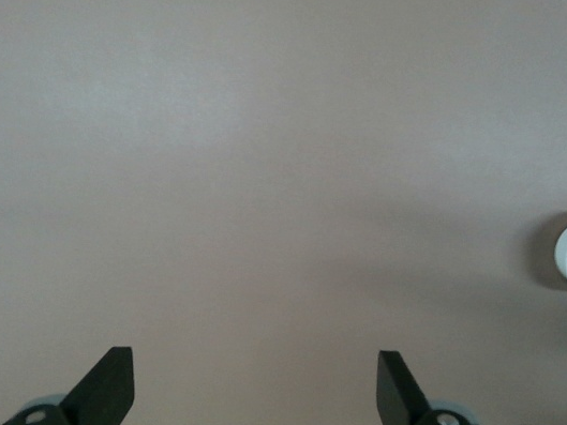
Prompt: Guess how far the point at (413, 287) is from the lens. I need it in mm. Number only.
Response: 608

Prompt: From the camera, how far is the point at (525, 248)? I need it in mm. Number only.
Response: 598

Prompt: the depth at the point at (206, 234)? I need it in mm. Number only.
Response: 602

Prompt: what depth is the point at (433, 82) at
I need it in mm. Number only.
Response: 570

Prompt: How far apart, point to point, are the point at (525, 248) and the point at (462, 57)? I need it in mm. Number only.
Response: 287

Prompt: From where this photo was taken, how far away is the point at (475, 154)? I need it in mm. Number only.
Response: 582

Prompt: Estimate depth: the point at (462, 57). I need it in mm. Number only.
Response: 565

